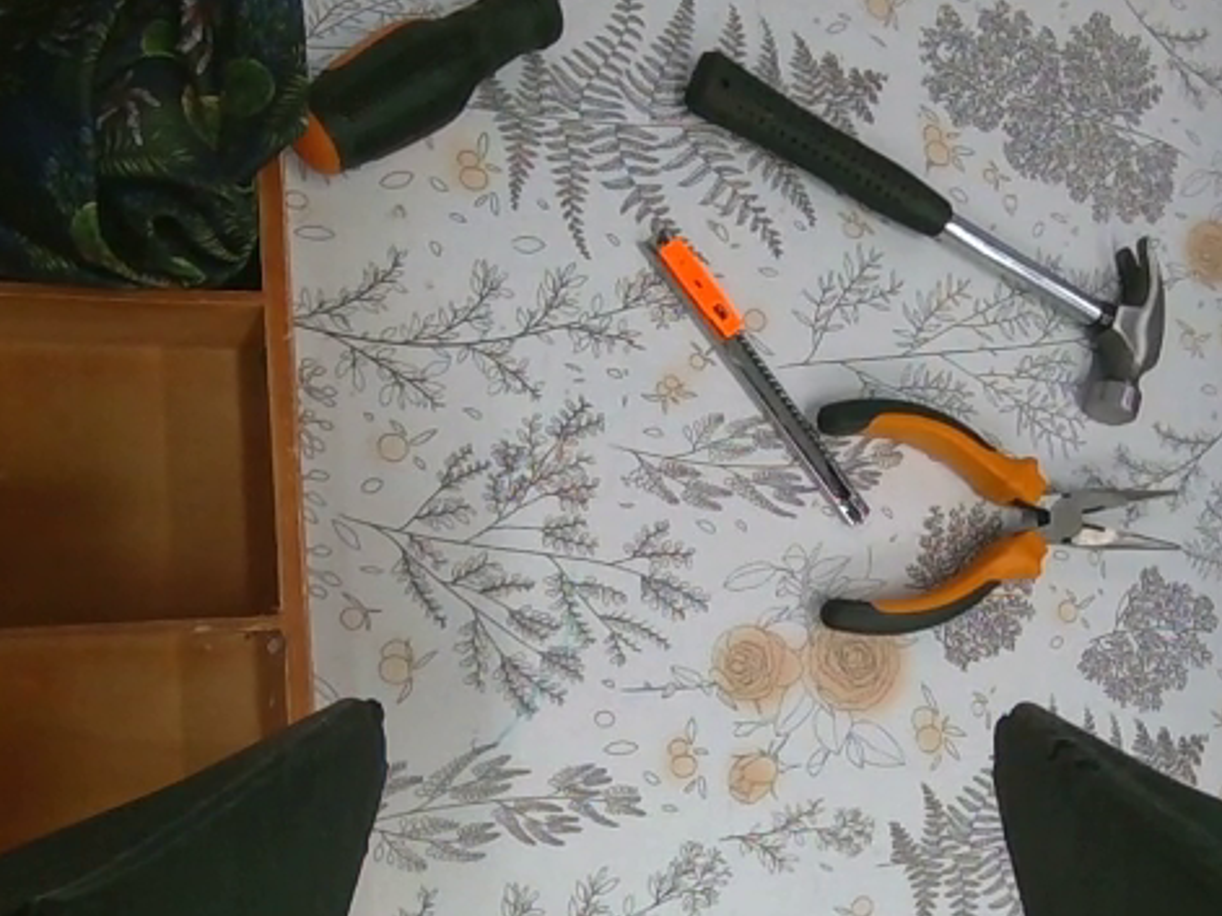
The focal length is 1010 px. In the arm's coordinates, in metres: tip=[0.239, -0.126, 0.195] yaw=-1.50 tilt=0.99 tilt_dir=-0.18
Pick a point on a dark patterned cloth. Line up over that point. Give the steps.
Dark patterned cloth: pixel (84, 112)
Going straight down, the gripper lands at: (489, 686)
Gap right in the picture ≈ -0.104 m
Gap up in the picture ≈ 0.131 m
Picture right, in the arm's axes = (cos(yaw), sin(yaw)) = (cos(-1.50), sin(-1.50)) = (0.071, -0.997)
Picture up, in the arm's axes = (-sin(yaw), cos(yaw)) = (0.997, 0.071)
Move = gap right × picture right + gap up × picture up = -0.104 × (0.071, -0.997) + 0.131 × (0.997, 0.071) = (0.123, 0.113) m
Goal = tip + move = (0.239, -0.126) + (0.123, 0.113) = (0.362, -0.013) m
Length of the move = √(0.123² + 0.113²) = 0.167 m
Lined up already (within 0.02 m)? 0.167 ≥ 0.02, so no
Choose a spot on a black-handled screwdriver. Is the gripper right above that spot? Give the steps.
Black-handled screwdriver: pixel (411, 73)
Going straight down, the gripper lands at: (489, 686)
Gap right in the picture ≈ -0.031 m
Gap up in the picture ≈ 0.181 m
Picture right, in the arm's axes = (cos(yaw), sin(yaw)) = (cos(-1.50), sin(-1.50)) = (0.071, -0.997)
Picture up, in the arm's axes = (-sin(yaw), cos(yaw)) = (0.997, 0.071)
Move = gap right × picture right + gap up × picture up = -0.031 × (0.071, -0.997) + 0.181 × (0.997, 0.071) = (0.178, 0.044) m
Goal = tip + move = (0.239, -0.126) + (0.178, 0.044) = (0.417, -0.082) m
Length of the move = √(0.178² + 0.044²) = 0.183 m
Lined up (within 0.02 m)? 0.183 ≥ 0.02, so no
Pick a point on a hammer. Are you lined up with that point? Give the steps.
Hammer: pixel (730, 97)
Going straight down, the gripper lands at: (489, 686)
Gap right in the picture ≈ 0.075 m
Gap up in the picture ≈ 0.201 m
Picture right, in the arm's axes = (cos(yaw), sin(yaw)) = (cos(-1.50), sin(-1.50)) = (0.071, -0.997)
Picture up, in the arm's axes = (-sin(yaw), cos(yaw)) = (0.997, 0.071)
Move = gap right × picture right + gap up × picture up = 0.075 × (0.071, -0.997) + 0.201 × (0.997, 0.071) = (0.206, -0.061) m
Goal = tip + move = (0.239, -0.126) + (0.206, -0.061) = (0.445, -0.187) m
Length of the move = √(0.206² + (-0.061)²) = 0.215 m
Lined up (within 0.02 m)? 0.215 ≥ 0.02, so no
